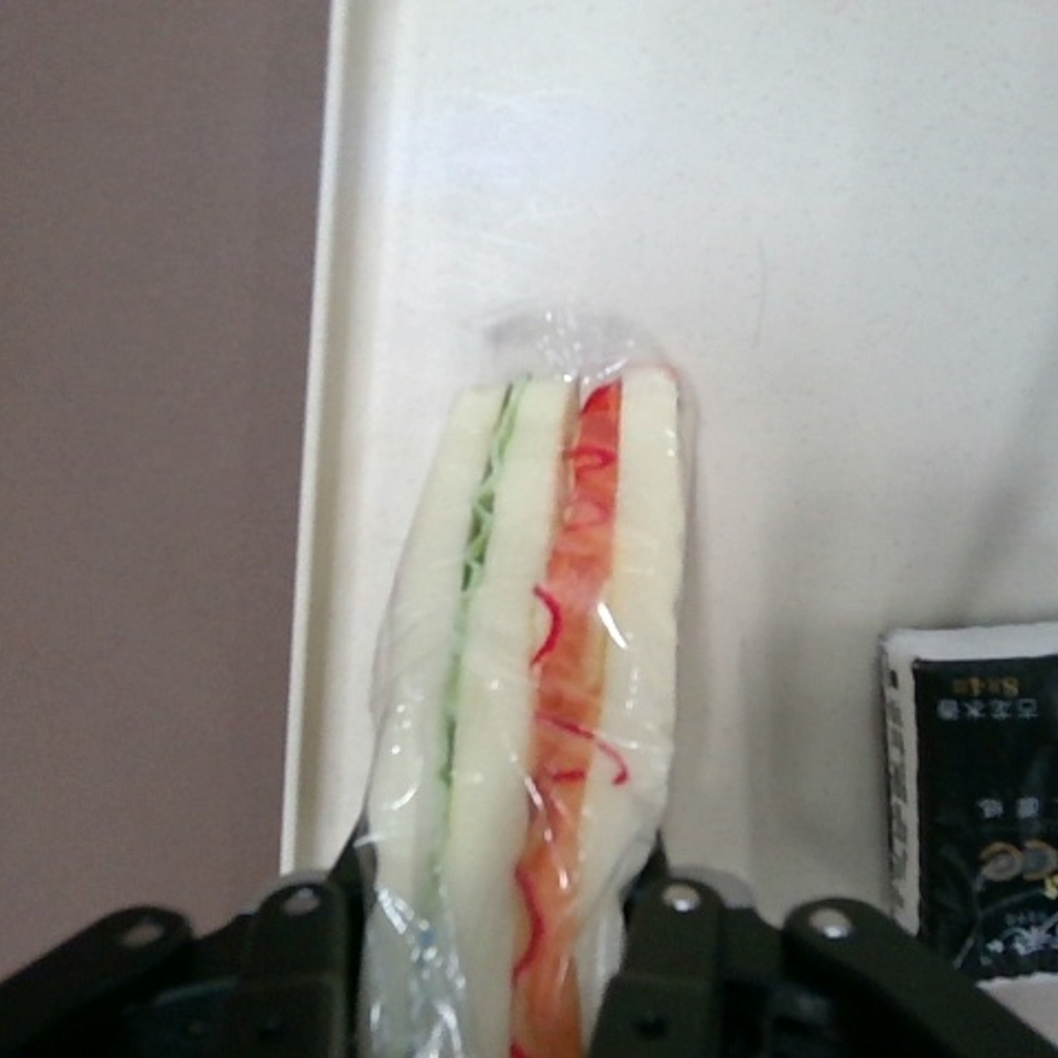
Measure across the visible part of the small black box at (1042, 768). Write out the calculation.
Physical span ≈ 7.4 cm
Edges: (1035, 623), (1053, 991)
Span in the image = √((1053 - 1035)² + (991 - 623)²) = 368 px
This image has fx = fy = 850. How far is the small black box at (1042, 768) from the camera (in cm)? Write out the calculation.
Depth = focal length × physical span / span in the image = 850 × 7.4 / 368 = 17.1 cm
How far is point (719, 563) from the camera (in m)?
0.189
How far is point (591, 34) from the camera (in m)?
0.173
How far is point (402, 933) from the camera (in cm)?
11.4
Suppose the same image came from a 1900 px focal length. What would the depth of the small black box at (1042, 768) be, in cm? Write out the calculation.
Depth = focal length × physical span / span in the image = 1900 × 7.4 / 368 = 38.2 cm
